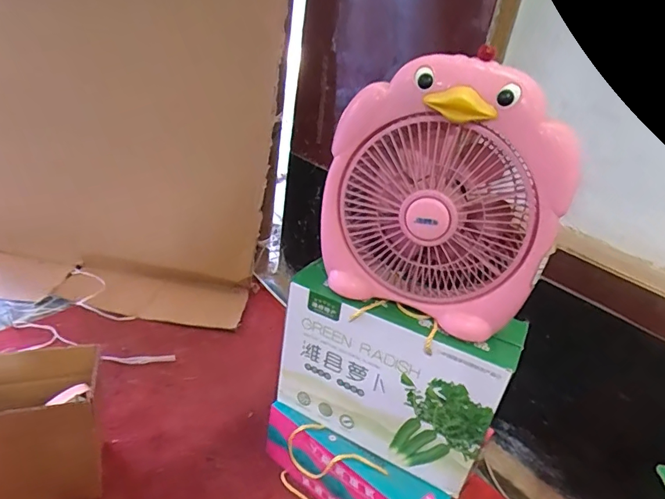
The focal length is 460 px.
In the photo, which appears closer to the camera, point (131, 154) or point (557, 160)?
point (557, 160)

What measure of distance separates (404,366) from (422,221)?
22.8cm

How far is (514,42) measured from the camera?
2.781 feet

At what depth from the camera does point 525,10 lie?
0.82m

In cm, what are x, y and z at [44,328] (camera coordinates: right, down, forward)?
(-68.9, 18.9, 110.9)

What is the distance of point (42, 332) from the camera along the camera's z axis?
109.7 cm

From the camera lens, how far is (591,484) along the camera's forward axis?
35.24 inches

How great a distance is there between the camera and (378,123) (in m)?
0.63

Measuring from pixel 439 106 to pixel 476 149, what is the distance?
2.90 inches

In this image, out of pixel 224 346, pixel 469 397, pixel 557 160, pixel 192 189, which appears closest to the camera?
pixel 557 160

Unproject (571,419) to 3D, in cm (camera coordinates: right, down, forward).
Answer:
(45.8, 32.4, 88.6)

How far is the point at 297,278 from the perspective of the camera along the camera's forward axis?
0.76 m

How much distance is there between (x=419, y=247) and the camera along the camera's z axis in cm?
65.1

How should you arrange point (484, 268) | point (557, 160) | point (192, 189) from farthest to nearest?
point (192, 189), point (484, 268), point (557, 160)

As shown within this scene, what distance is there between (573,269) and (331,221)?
51.2cm

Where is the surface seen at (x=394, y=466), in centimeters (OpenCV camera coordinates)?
(10.4, 36.2, 77.4)

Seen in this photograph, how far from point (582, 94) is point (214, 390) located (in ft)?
3.22

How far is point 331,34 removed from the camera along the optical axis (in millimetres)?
1091

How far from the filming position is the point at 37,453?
2.282ft

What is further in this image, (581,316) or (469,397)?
(581,316)

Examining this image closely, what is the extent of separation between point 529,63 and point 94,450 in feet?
3.30

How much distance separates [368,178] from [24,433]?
24.97 inches

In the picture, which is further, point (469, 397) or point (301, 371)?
point (301, 371)
